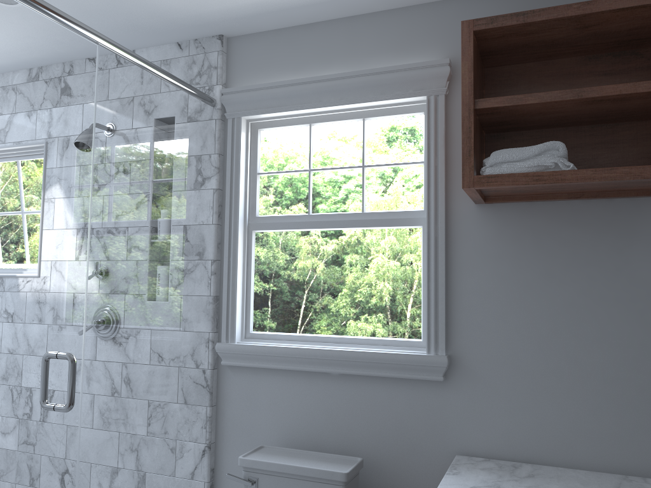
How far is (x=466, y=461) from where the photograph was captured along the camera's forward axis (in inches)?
79.8

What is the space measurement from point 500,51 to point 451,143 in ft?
1.25

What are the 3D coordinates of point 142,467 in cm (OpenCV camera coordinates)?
(-139, 170, 428)

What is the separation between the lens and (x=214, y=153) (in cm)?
258

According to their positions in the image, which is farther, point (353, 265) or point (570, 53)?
point (353, 265)

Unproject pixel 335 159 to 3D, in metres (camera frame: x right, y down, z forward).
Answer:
(0.29, -2.35, 15.76)

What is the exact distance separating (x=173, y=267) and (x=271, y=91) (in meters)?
3.18

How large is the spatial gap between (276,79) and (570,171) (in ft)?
4.48

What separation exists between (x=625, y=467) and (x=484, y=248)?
88 centimetres

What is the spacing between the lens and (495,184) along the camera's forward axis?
1799mm

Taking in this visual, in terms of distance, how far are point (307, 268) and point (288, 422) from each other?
12.6 meters

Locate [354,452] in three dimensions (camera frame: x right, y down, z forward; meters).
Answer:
(0.12, 0.84, 2.27)

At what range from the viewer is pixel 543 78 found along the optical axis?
2.10 metres

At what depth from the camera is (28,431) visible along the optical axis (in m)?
4.06

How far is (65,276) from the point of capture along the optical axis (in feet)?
15.6

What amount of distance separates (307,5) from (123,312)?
333cm

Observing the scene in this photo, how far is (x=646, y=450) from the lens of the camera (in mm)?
1894

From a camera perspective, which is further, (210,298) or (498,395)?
(210,298)

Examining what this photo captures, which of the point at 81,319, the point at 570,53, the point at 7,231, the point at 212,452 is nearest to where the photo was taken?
the point at 570,53

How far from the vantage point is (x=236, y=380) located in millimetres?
2492

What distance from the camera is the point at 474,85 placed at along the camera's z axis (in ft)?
6.16

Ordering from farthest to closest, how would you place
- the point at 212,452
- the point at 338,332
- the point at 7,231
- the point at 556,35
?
1. the point at 338,332
2. the point at 7,231
3. the point at 212,452
4. the point at 556,35

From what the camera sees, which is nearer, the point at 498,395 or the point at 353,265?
the point at 498,395
